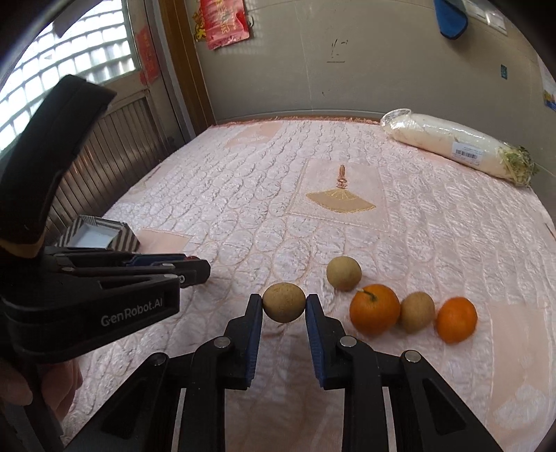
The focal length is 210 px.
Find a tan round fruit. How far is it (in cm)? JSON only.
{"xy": [282, 298], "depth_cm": 11.0}
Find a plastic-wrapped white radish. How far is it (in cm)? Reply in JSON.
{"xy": [427, 137], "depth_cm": 25.5}
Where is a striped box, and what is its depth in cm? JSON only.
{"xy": [105, 237], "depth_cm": 25.7}
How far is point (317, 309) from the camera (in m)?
0.103
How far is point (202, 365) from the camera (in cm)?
6.3
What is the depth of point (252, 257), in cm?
18.8
